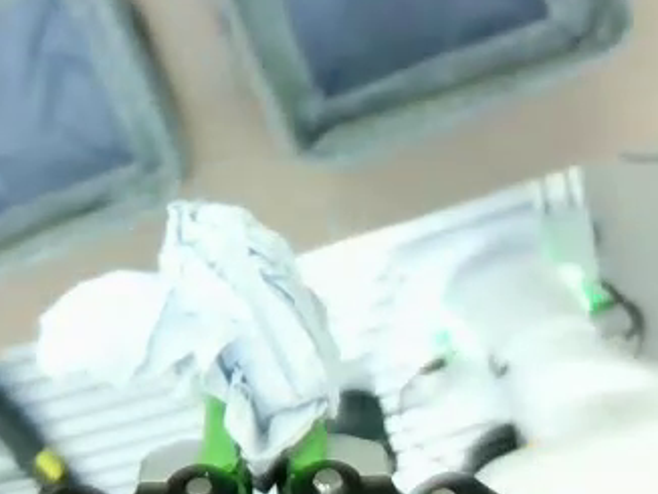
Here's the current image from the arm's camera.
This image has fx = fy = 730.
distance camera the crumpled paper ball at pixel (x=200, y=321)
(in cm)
13.1 cm from the camera.
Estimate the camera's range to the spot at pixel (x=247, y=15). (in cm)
It's roughly 54.7 cm from the lens.
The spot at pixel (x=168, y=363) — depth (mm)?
131 mm.
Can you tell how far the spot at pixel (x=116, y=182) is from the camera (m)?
Somewhere near 0.585 m.
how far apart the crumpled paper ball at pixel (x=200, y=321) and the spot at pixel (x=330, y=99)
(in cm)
They're about 46.9 cm apart.
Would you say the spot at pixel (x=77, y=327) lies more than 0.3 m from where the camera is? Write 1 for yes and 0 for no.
0
